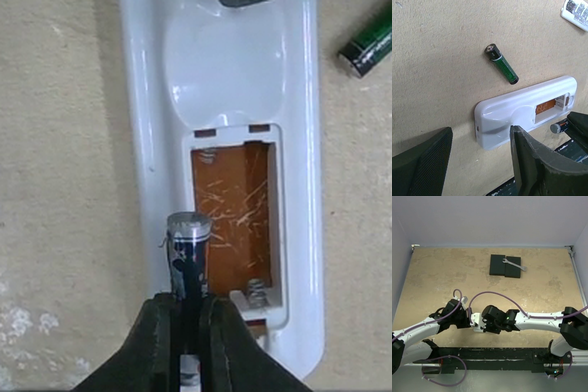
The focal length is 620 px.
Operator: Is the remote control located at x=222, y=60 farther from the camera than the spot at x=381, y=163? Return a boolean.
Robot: False
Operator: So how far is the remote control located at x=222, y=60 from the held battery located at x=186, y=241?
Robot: 4.4 centimetres.
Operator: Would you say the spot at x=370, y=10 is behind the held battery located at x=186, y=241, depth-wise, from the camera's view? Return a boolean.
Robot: True
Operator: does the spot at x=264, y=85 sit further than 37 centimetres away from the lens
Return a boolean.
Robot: False
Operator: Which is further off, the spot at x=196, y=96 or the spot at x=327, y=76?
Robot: The spot at x=327, y=76.
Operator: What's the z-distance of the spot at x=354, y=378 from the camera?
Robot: 20.1 centimetres.
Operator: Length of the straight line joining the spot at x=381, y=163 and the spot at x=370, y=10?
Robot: 4.4 centimetres.
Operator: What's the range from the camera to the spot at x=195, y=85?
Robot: 14.8 centimetres.
